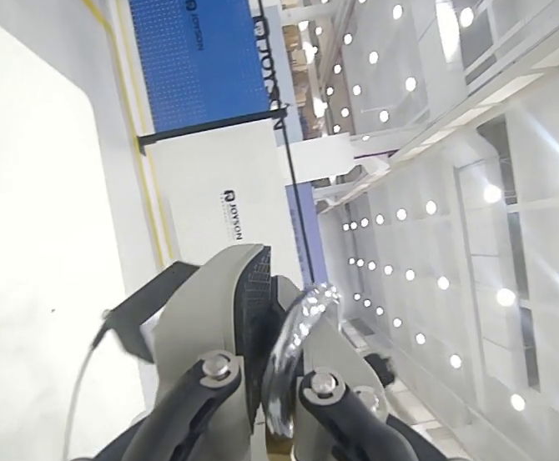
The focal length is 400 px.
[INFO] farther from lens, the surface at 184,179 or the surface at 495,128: The surface at 495,128.
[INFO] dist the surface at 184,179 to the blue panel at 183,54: 0.9 m.
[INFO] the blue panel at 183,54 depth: 3.1 m.
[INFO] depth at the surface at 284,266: 3.1 m.
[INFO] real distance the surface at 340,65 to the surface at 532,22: 3.2 m.
